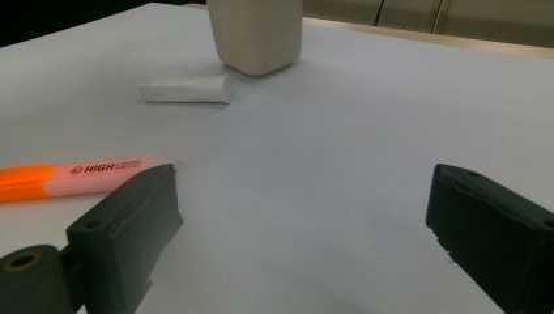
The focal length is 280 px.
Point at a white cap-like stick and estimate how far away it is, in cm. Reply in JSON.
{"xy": [186, 90], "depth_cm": 27.5}
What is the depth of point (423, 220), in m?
0.17
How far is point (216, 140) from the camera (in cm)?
23.4
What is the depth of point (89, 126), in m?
0.26
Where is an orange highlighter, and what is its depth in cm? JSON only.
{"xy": [72, 177], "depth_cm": 18.7}
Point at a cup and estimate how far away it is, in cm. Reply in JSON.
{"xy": [256, 35], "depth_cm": 27.6}
